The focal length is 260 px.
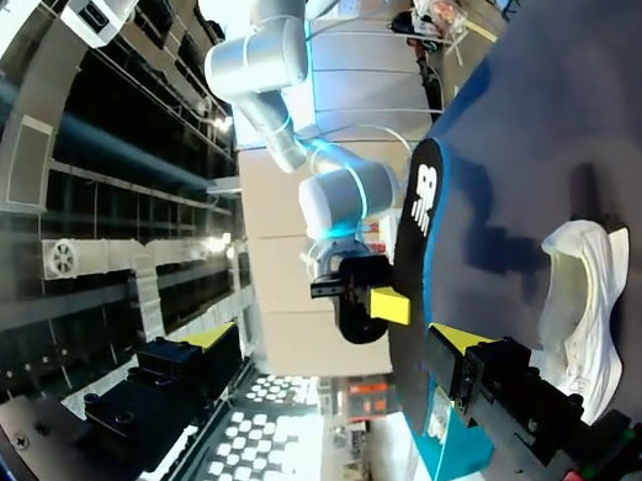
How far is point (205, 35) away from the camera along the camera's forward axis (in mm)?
5309

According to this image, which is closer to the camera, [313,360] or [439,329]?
[439,329]

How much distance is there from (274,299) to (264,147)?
4.569 feet

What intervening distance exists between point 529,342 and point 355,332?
1.092 ft

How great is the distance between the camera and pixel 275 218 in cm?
226.4

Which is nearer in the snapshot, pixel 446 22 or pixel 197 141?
pixel 446 22

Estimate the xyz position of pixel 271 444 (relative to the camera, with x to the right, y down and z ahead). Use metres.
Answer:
(-1.395, 5.484, 5.332)

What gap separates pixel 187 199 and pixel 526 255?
7.511 meters

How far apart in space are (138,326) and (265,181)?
4.846 meters

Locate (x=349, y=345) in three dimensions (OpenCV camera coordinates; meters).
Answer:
(0.278, 1.072, 2.487)

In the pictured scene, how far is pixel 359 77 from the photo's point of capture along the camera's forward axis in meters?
2.146

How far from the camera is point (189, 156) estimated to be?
6.382 meters

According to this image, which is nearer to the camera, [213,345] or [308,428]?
[213,345]

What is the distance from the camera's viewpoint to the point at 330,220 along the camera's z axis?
1.408 feet

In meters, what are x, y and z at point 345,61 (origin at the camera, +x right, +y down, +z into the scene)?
(0.224, -1.774, 2.135)

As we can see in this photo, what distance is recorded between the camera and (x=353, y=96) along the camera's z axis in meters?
2.162

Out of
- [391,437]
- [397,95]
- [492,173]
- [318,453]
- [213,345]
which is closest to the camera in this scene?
[213,345]

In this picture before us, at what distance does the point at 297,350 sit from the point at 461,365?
269.2cm

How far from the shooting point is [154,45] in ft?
12.419

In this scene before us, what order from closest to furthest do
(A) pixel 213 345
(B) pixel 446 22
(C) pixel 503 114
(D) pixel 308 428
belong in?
(A) pixel 213 345 → (C) pixel 503 114 → (B) pixel 446 22 → (D) pixel 308 428

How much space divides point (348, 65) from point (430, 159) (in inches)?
101.10

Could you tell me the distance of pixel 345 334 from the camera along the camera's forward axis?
0.996ft

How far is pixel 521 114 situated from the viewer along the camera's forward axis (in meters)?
0.309
